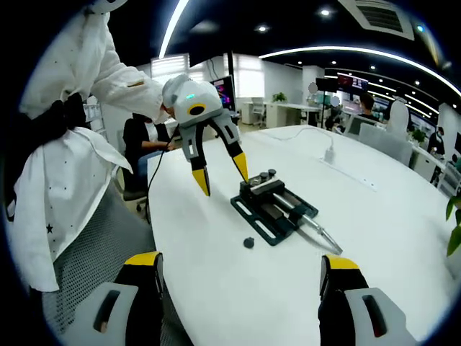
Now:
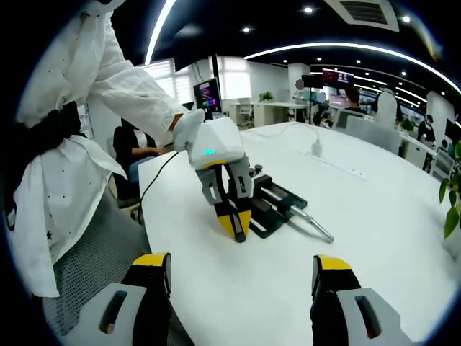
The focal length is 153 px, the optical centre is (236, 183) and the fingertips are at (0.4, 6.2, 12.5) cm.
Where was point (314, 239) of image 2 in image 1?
[324, 250]
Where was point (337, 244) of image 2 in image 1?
[345, 256]
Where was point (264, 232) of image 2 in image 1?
[274, 239]
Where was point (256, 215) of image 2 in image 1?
[266, 222]
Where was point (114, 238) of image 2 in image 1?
[118, 233]
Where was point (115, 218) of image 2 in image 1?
[119, 212]
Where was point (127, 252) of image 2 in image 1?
[130, 248]
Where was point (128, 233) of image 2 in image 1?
[132, 228]
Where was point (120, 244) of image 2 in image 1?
[124, 239]
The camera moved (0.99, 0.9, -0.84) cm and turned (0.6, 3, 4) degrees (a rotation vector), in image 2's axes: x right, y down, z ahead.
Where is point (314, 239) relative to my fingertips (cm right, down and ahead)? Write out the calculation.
Match in image 1: (324, 250)
Lens distortion: too large to triangulate
Estimated depth ≈ 23.4 cm
Right of the camera ≈ 13.7 cm
Down from the camera ≈ 10.0 cm
From the fingertips = (right, down, depth) − fingertips = (13.7, 10.0, 23.4) − (0.4, 6.2, 12.5) = (13.3, 3.8, 10.9) cm
Would the fingertips close on that exact spot? no
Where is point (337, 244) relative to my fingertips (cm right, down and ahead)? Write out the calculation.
Match in image 1: (345, 256)
Lens distortion: too large to triangulate
Estimated depth ≈ 21.5 cm
Right of the camera ≈ 17.9 cm
Down from the camera ≈ 10.8 cm
From the fingertips = (right, down, depth) − fingertips = (17.9, 10.8, 21.5) − (0.4, 6.2, 12.5) = (17.5, 4.6, 9.0) cm
Would the fingertips close on that exact spot? no
